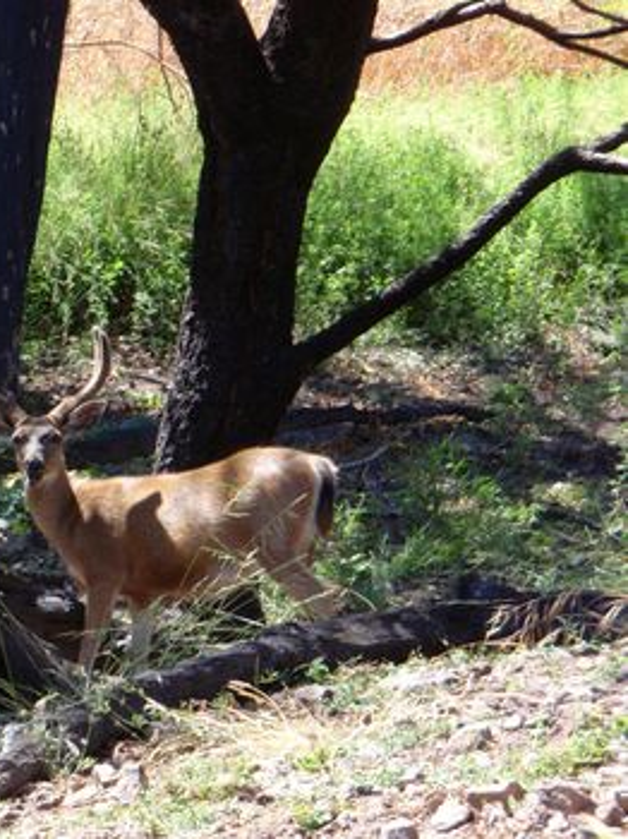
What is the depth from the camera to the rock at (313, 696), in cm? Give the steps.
Opposite edges: (293, 697), (334, 692)
Real span parallel to the image plane ~ 12.9 cm
Apparent span = sqrt((334 - 293)**2 + (697 - 692)**2) = 41 px
Focal length ~ 4160 px
Distance from the camera = focal length * real span / apparent span = 4160 * 12.9 / 41 = 1308.9 cm
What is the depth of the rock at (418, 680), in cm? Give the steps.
Opposite edges: (385, 686), (458, 675)
Real span parallel to the image plane ~ 22.8 cm
Apparent span = sqrt((458 - 385)**2 + (686 - 675)**2) = 74 px
Distance from the camera = focal length * real span / apparent span = 4160 * 22.8 / 74 = 1281.7 cm
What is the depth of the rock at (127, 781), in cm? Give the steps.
Opposite edges: (129, 761), (129, 801)
Real span parallel to the image plane ~ 11.0 cm
Apparent span = 801 - 761 = 40 px
Distance from the camera = focal length * real span / apparent span = 4160 * 11.0 / 40 = 1144.0 cm
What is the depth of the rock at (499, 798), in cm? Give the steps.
Opposite edges: (466, 801), (525, 791)
Real span parallel to the image plane ~ 13.9 cm
Apparent span = sqrt((525 - 466)**2 + (801 - 791)**2) = 60 px
Distance from the camera = focal length * real span / apparent span = 4160 * 13.9 / 60 = 963.7 cm
